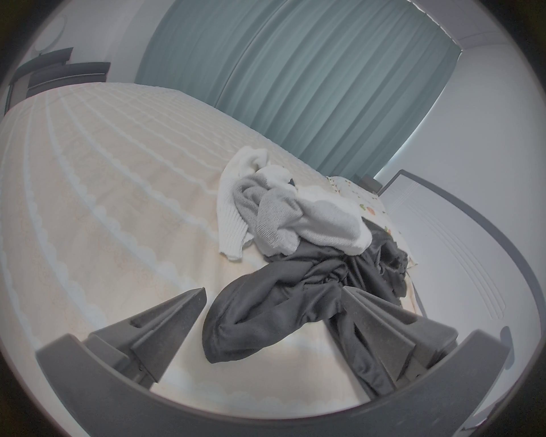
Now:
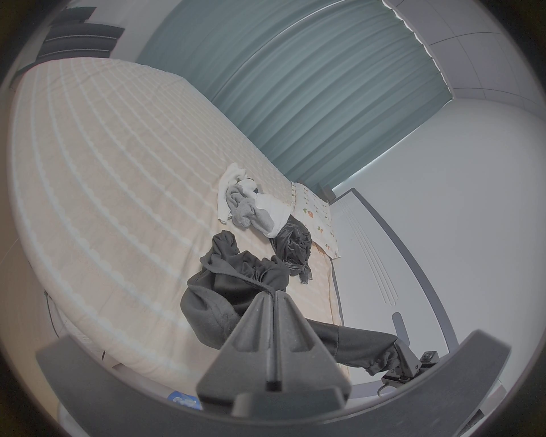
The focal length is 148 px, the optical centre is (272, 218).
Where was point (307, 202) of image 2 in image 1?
[359, 196]
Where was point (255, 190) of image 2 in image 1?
[291, 182]
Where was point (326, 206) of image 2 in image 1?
[377, 198]
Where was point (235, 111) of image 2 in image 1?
[243, 113]
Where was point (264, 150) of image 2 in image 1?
[286, 147]
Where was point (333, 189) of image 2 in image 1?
[375, 178]
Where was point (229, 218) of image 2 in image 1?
[249, 245]
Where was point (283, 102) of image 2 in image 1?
[294, 89]
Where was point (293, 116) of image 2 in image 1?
[308, 102]
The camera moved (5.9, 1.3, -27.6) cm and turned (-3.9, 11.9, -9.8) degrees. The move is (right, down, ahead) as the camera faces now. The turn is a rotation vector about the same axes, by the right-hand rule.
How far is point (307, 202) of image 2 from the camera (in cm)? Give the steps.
In image 1: (359, 196)
Lens distortion: too large to triangulate
Estimated depth ≈ 104.3 cm
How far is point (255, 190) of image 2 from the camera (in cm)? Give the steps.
In image 1: (291, 182)
Lens distortion: small
Without the rotation = (291, 182) rotated by (3.9, -11.9, 9.8) degrees = (267, 173)
Disparity in y = 173 - 190 = -17 px
Pixels from centre = 173 - 218 = -45 px
Depth = (focal length × move down - pixels from centre × move ahead) / disparity = (148 × 1.3 - (-45) × (-27.6)) / (-17) = (192.4 - 1242) / (-17) = -1049.6 / (-17) = 61.7 cm
